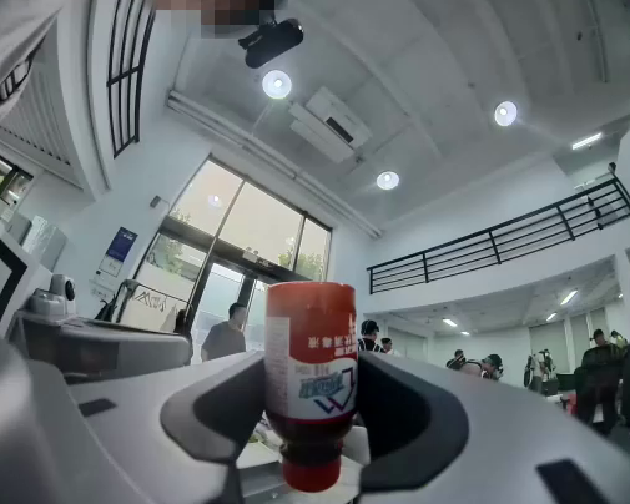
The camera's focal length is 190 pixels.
Estimate the camera's range to point (433, 232). Give it in metres. Format: JSON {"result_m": 4.08}
From point (464, 272), how far is point (433, 232) in metres? Format: JSON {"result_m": 1.29}
Can you tell if point (411, 300) is more than 2.2 meters away from the camera? Format: JSON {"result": true}
At what distance from the camera does point (460, 281) appear in metres? Format: JSON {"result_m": 3.12}
Camera-to-point (404, 155) range in metres? Format: JSON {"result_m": 4.39}
When you look at this photo, can you tell me which of the two, point (464, 272) or point (448, 149), is positioned farther away from the camera that took it? Format: JSON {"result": "point (448, 149)"}
